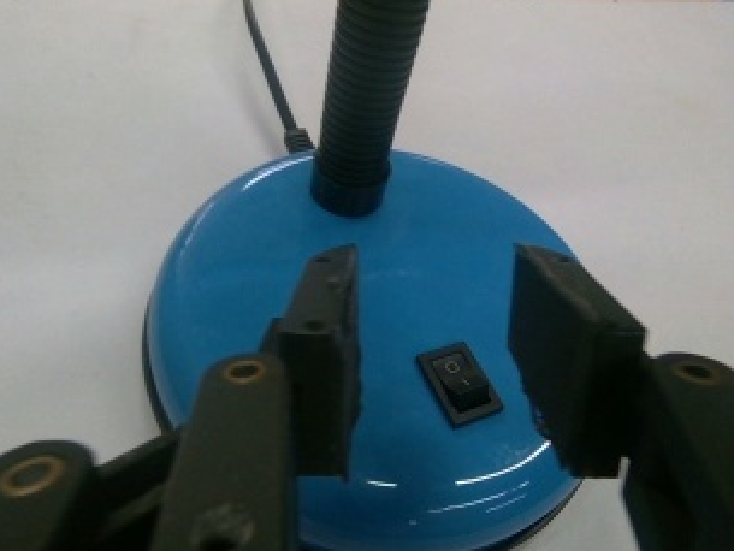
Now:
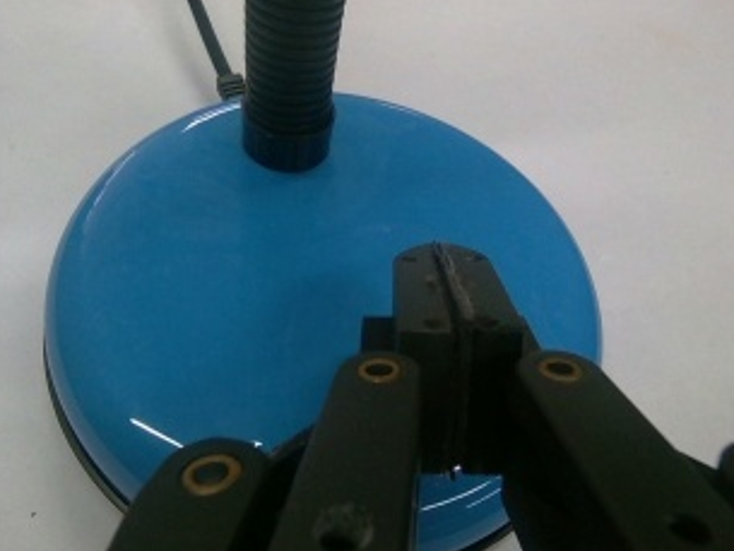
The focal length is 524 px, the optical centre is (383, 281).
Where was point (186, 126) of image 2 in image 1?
[263, 173]
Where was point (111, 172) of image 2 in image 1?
[203, 210]
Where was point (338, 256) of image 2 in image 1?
[389, 289]
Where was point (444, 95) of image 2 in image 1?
[479, 151]
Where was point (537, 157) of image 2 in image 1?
[562, 210]
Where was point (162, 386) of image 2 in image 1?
hidden
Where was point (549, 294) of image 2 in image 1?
hidden
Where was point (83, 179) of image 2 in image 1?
[170, 214]
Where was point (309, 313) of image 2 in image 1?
[365, 336]
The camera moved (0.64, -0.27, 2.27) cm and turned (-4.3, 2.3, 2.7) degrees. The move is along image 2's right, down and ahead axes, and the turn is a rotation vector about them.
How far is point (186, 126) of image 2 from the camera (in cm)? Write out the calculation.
Match in image 1: (263, 173)
Lens distortion: small
Corrected for the turn = (263, 173) rotated by (4.3, -2.3, -2.7) degrees = (232, 136)
Disparity in x = 232 - 186 = 46 px
Pixels from centre = 232 - 383 = -151 px
Depth = (focal length × move right - pixels from centre × move ahead) / disparity = (524 × 0.64 - (-151) × 2.27) / 46 = (335.36 - (-342.77)) / 46 = 678.13 / 46 = 14.7 cm
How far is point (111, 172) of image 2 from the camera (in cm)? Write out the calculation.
Match in image 1: (203, 210)
Lens distortion: small
Corrected for the turn = (203, 210) rotated by (4.3, -2.3, -2.7) degrees = (172, 177)
Disparity in x = 172 - 111 = 61 px
Pixels from centre = 172 - 383 = -211 px
Depth = (focal length × move right - pixels from centre × move ahead) / disparity = (524 × 0.64 - (-211) × 2.27) / 61 = (335.36 - (-478.97)) / 61 = 814.33 / 61 = 13.3 cm
